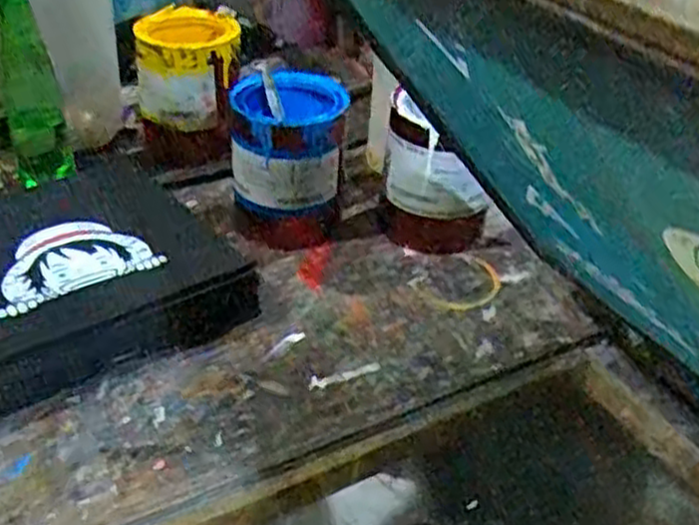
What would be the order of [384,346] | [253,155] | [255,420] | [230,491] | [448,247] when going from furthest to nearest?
[448,247], [253,155], [384,346], [255,420], [230,491]

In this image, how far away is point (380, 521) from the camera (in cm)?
93.6

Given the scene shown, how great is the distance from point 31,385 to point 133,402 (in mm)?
80

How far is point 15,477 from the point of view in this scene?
0.54m

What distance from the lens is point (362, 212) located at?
0.87 m

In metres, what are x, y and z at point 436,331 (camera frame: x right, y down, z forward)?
(0.075, 0.060, 0.691)

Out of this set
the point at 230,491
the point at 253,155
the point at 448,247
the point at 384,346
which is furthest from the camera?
the point at 448,247

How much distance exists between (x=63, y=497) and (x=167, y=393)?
0.374 ft

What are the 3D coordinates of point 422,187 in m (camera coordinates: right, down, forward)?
(0.068, -0.070, 0.749)

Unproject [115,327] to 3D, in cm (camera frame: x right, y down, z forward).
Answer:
(-19.1, 5.3, 64.3)

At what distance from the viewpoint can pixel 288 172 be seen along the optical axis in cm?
73.9

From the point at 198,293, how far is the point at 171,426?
12.2 cm

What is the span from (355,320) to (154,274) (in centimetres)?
17.8

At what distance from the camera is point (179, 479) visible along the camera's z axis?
0.56m

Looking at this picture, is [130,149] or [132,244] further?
[130,149]

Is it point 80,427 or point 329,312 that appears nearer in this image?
point 80,427

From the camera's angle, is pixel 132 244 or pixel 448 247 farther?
pixel 448 247

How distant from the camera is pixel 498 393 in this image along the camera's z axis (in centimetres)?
64.9

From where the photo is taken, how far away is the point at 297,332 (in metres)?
0.69

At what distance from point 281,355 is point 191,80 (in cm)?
36.1

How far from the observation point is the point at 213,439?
1.923 feet

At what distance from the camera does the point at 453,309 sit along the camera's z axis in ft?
2.36

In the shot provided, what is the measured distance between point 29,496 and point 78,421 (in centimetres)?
7.2
